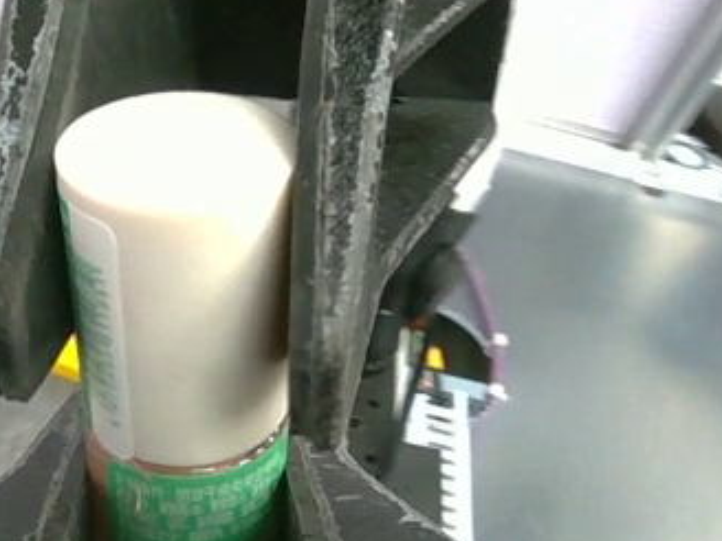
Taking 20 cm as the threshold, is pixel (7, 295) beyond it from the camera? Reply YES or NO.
NO

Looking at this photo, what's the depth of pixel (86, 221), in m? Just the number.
0.081

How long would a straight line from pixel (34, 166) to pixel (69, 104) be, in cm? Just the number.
0.8

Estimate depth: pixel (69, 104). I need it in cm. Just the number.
9.0

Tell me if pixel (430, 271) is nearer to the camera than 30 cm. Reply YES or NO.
NO

